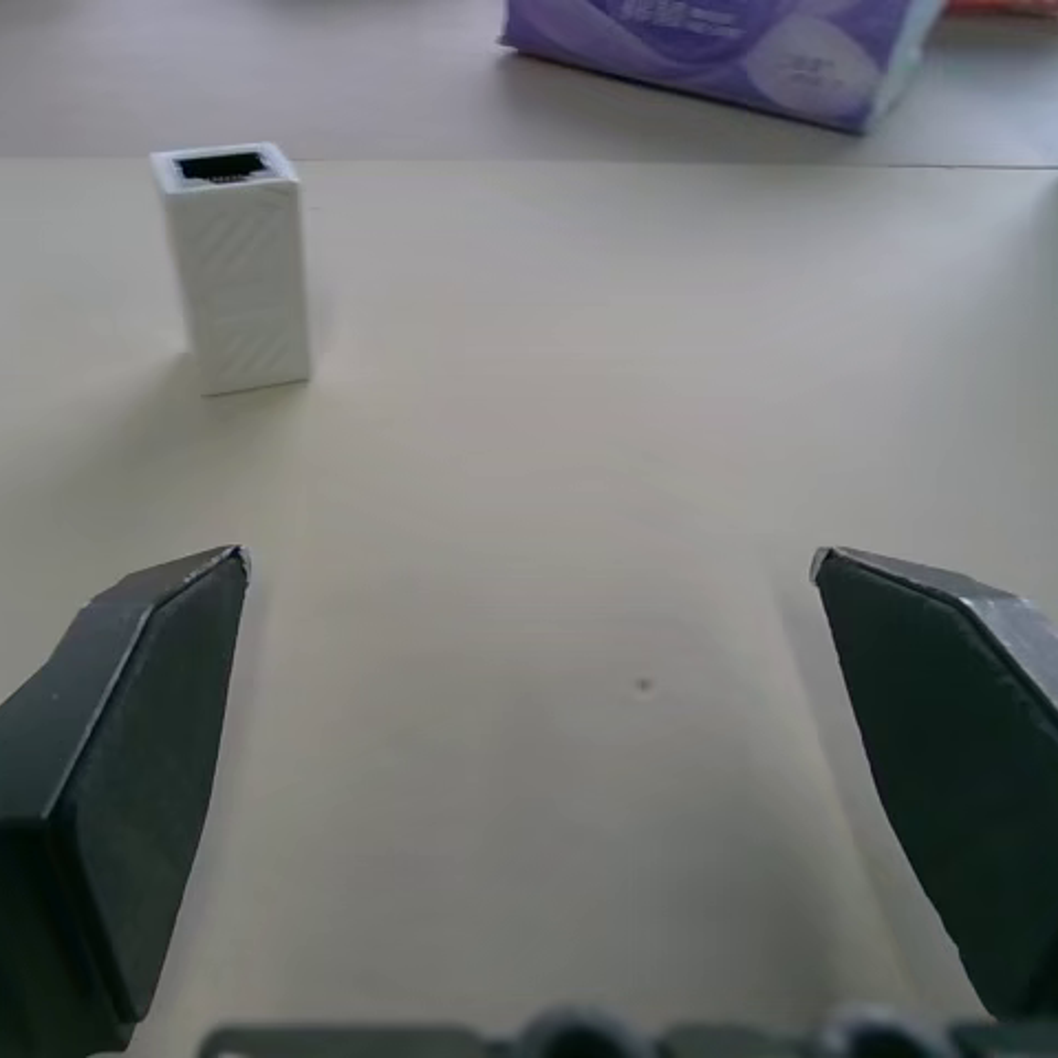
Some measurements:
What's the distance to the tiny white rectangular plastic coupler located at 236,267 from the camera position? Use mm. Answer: 139 mm
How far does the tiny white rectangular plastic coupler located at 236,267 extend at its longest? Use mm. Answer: 40 mm
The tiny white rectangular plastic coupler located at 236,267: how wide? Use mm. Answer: 20 mm
